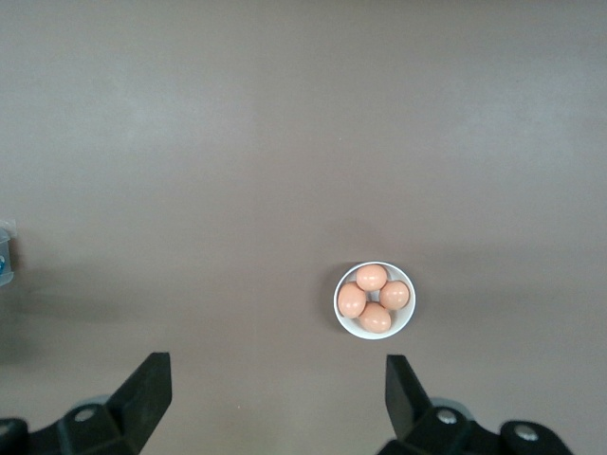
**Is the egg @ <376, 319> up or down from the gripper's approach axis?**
down

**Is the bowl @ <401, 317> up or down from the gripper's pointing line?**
down

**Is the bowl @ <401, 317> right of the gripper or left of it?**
right

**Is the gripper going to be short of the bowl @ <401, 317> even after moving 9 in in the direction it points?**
yep

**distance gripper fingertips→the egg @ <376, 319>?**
39.0 cm

